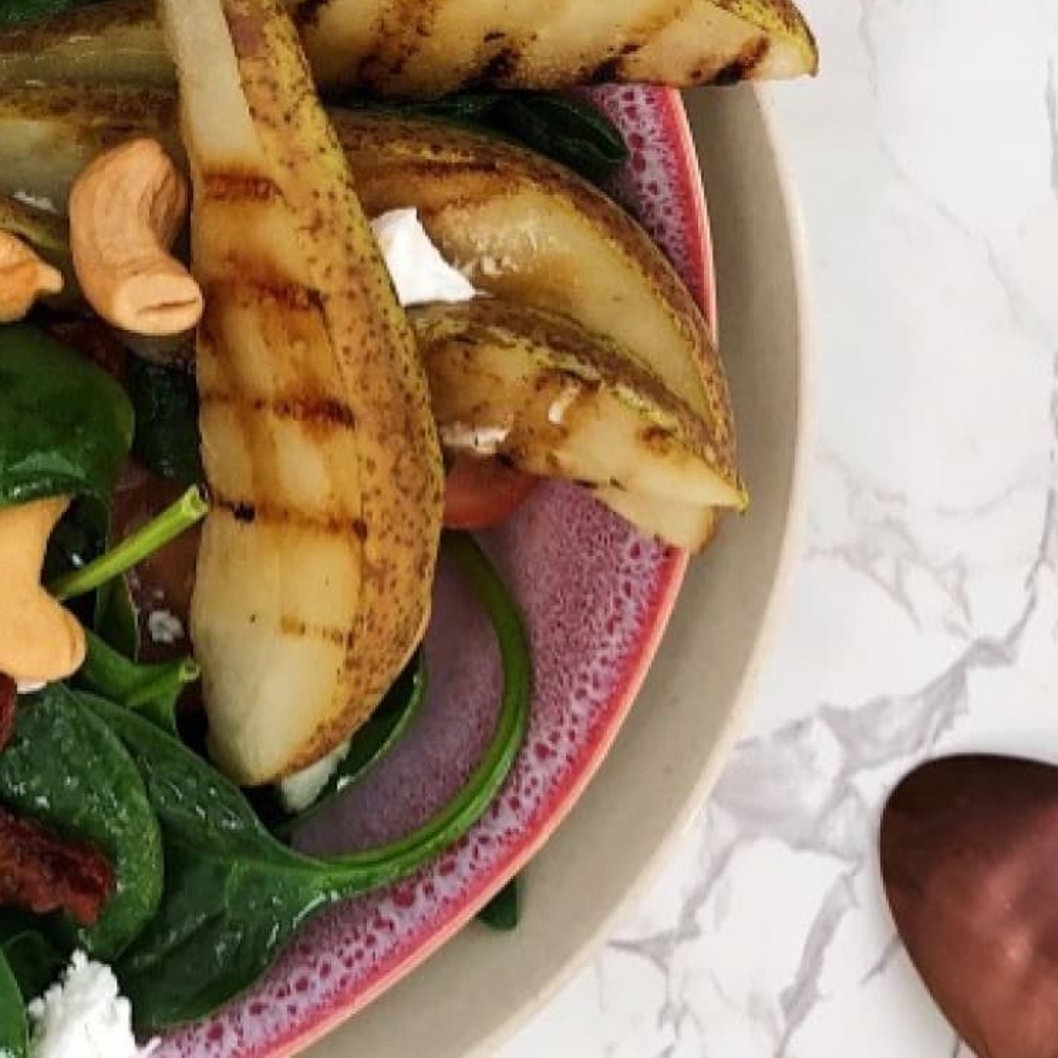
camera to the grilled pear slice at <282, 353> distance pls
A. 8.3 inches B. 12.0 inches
B.
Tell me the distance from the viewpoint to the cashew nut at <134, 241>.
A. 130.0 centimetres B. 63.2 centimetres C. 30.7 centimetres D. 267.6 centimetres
C.
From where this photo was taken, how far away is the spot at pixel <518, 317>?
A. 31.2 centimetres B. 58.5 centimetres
A.
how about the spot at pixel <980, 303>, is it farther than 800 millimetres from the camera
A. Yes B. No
B.
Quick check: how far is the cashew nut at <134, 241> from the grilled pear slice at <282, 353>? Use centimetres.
2.0 centimetres
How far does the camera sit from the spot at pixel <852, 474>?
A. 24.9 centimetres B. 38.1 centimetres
B.
